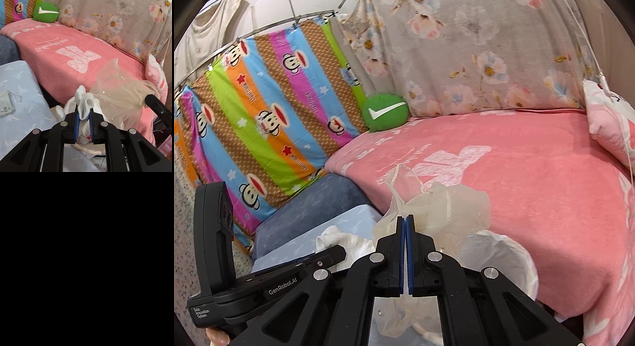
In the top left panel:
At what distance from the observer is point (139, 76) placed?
62.6 centimetres

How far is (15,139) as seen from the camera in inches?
7.21

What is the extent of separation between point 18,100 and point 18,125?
97 millimetres

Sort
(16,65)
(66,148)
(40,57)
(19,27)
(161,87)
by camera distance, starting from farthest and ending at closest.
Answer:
(19,27) > (161,87) > (40,57) > (16,65) > (66,148)

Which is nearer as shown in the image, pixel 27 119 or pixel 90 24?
pixel 27 119

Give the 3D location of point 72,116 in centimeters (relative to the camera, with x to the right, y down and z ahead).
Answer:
(-1.4, 3.1, 9.1)

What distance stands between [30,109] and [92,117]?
27.9cm

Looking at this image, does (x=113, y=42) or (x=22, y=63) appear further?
(x=113, y=42)

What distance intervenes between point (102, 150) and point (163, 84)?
64.6 cm

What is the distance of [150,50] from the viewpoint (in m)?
0.678

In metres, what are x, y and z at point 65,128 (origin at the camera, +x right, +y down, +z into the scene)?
(-0.018, 0.037, 0.073)

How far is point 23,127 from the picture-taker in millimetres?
222

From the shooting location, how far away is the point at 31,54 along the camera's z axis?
1.514ft

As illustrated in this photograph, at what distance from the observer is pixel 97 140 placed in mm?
65

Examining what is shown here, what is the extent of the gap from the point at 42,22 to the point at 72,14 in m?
0.357

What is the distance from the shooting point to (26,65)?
0.393 metres

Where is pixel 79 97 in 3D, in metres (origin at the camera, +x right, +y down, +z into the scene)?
(-0.008, 0.014, 0.105)

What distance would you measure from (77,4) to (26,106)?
3.453 feet

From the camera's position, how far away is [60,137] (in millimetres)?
61

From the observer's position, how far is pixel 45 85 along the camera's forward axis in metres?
0.528

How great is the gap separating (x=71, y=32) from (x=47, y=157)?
935 mm

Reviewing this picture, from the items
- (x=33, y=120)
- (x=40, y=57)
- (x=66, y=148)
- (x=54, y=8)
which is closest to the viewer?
(x=66, y=148)

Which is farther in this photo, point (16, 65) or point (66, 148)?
point (16, 65)
